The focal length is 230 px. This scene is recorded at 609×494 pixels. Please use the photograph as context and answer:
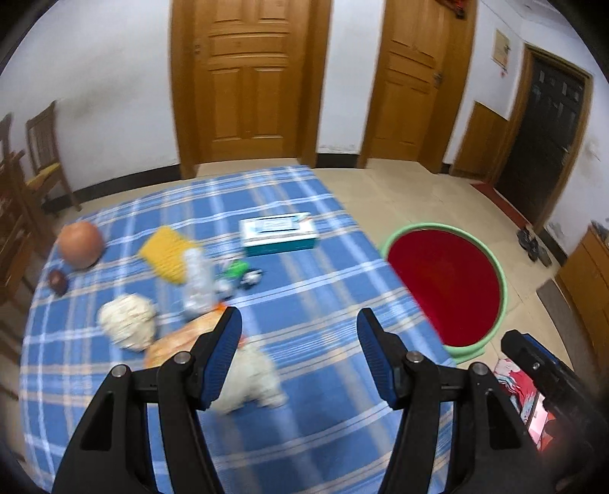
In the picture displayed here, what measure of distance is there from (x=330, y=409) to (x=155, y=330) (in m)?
0.182

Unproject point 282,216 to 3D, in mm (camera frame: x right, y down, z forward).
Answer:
(-25, -45, 300)

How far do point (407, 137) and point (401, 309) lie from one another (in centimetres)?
219.9

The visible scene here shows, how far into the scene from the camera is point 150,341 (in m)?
0.171

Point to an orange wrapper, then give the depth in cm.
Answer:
[175,338], 17.4 cm

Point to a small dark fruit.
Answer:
[57,281]

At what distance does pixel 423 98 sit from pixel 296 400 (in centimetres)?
236.6

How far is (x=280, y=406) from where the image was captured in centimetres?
16.1

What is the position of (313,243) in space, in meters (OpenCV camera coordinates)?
(0.014, -0.011, 0.285)

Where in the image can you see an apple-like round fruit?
(80, 245)

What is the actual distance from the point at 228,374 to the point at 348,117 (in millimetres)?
1705

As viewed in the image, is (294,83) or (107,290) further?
(294,83)

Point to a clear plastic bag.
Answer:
(196, 281)

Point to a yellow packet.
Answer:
(168,257)

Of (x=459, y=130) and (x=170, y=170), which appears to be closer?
(x=170, y=170)

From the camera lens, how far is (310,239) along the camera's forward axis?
0.920 ft

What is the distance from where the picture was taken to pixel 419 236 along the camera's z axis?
0.391 m

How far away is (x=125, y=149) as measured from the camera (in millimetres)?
1152

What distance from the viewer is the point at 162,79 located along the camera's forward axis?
0.930m

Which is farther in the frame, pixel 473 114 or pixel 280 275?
pixel 473 114

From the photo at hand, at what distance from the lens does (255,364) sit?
15.3cm

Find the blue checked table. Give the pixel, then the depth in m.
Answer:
[312,289], 0.249 m

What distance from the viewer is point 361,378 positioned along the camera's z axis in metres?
0.183
